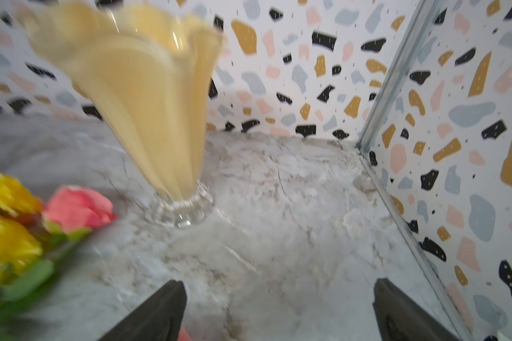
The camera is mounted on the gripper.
Q1. Which way do you shift the gripper sideways to widen the gap between it and the creamy yellow vase @ (x=136, y=55)?
A1. Right.

Q2. To reach the creamy yellow vase @ (x=136, y=55), which is stationary, would the pink rose @ (x=77, y=208) move closer to the camera or farther from the camera?
A2. Closer.

Q3. To bring the creamy yellow vase @ (x=136, y=55) over to the pink rose @ (x=77, y=208), does the robot need to move it down or up in the image?
A3. Down.

Q4. So in this frame, is the gripper off to the right or the left of the pink rose @ (x=77, y=208)?
A4. Right.

